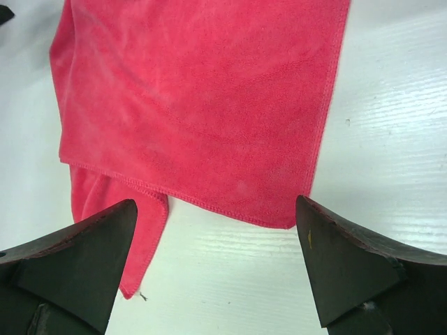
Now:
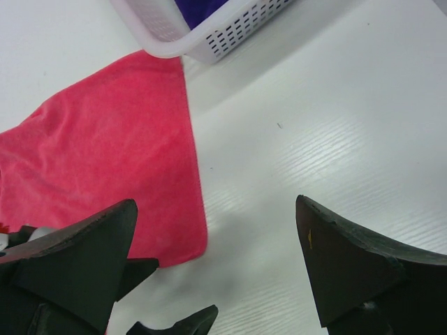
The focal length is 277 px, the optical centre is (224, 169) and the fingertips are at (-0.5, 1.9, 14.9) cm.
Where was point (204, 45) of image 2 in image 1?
out of view
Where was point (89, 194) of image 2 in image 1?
[170, 96]
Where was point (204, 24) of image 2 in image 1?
out of view
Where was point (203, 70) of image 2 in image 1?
out of view
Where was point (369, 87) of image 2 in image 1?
out of view
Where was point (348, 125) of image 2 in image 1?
out of view
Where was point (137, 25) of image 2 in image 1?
out of view
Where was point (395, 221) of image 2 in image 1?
out of view
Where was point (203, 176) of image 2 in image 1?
[330, 127]
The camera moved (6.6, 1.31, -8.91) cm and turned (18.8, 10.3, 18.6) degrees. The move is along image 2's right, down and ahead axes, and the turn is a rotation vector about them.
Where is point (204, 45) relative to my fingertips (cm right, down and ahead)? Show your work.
In image 1: out of view, so can't triangulate
Estimated depth: about 26.8 cm
Right of the camera = (x - centre x) * depth / focal length = (204 - 224) * 26.8 / 277 = -1.9 cm
Down from the camera = (y - centre y) * depth / focal length = (45 - 169) * 26.8 / 277 = -12.0 cm
From the fingertips = (right, down, depth) - fingertips = (-1.9, -12.0, 26.8) - (-0.5, 1.9, 14.9) = (-1.4, -13.9, 11.9) cm
Would closing now pinch that exact spot? no
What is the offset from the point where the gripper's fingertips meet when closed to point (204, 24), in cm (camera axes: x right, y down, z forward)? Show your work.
In image 1: out of view, so can't triangulate
Estimated depth: about 23.3 cm
Right of the camera: about -1.7 cm
Down from the camera: about -12.4 cm
From the fingertips = (right, down, depth) - fingertips = (-1.7, -12.4, 23.3) - (-0.5, 1.9, 14.9) = (-1.2, -14.3, 8.4) cm
Would closing now pinch that exact spot? no
